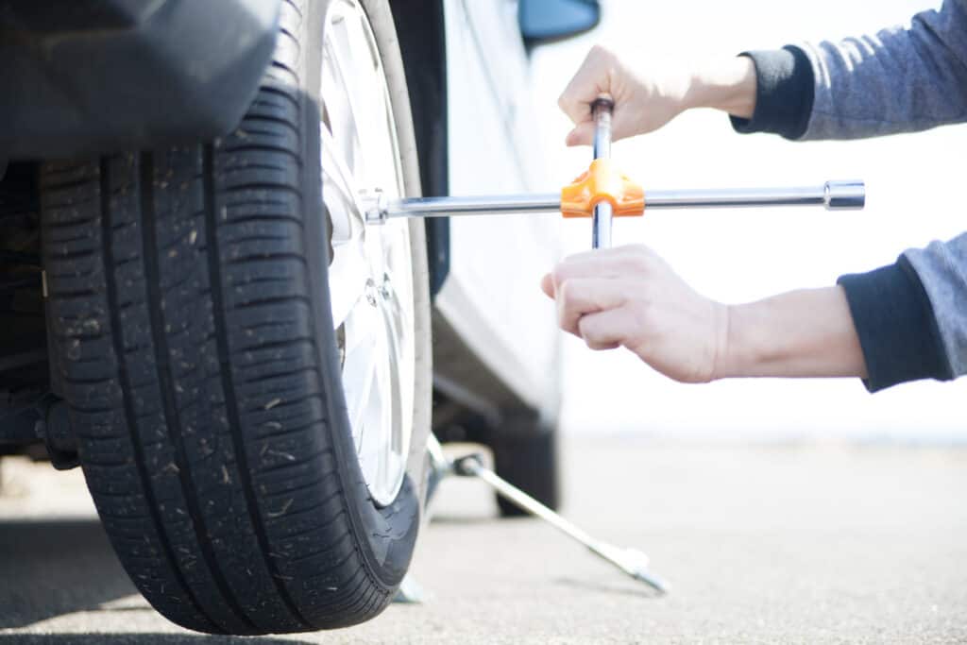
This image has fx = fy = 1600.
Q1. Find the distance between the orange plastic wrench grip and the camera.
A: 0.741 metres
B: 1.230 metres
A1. B

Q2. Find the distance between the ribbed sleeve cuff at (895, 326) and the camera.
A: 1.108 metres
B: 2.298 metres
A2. A

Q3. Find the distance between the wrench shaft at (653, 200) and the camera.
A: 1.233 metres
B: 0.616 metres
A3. A

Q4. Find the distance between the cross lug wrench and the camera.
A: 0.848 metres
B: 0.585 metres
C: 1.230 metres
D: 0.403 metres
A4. C

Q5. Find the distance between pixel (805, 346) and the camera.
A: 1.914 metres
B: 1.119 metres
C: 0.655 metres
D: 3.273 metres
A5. B

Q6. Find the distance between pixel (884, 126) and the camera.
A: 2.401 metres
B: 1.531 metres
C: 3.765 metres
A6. B

